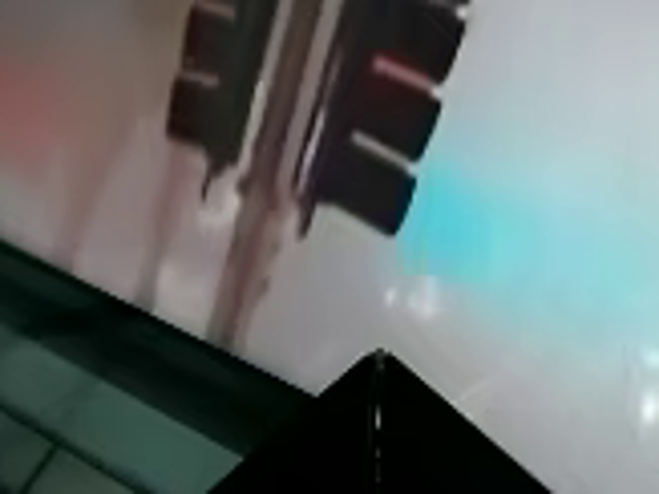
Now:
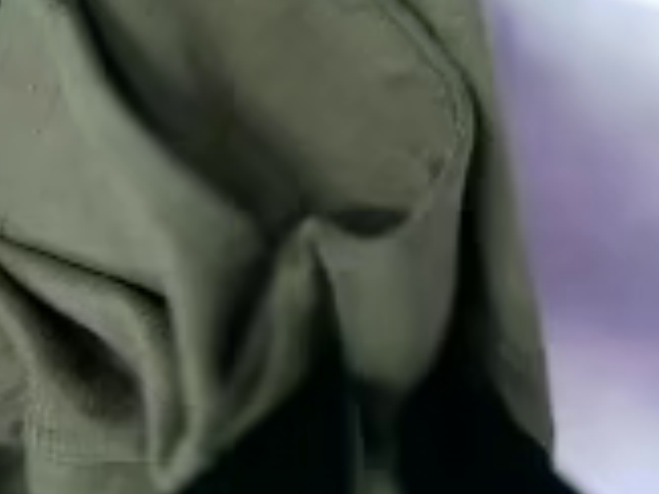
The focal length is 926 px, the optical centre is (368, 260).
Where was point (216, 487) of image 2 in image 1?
on the gripper
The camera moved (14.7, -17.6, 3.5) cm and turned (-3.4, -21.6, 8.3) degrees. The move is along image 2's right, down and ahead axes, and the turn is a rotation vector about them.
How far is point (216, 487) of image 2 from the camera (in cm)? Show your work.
In image 1: it moves with the camera, so can't triangulate
Depth by eye ≈ 11.0 cm
